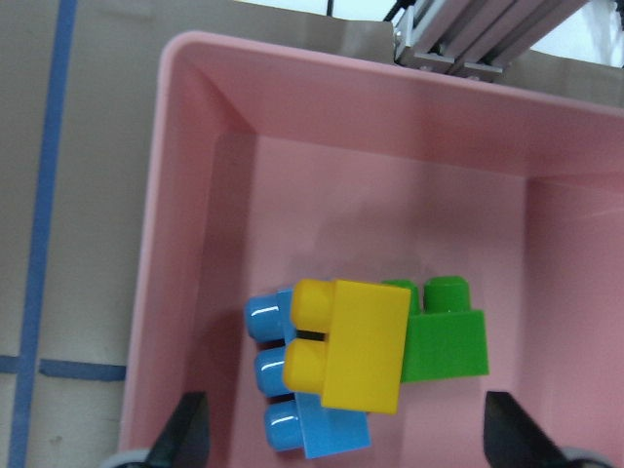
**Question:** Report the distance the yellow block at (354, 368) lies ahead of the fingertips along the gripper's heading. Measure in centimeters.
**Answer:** ~6.9 cm

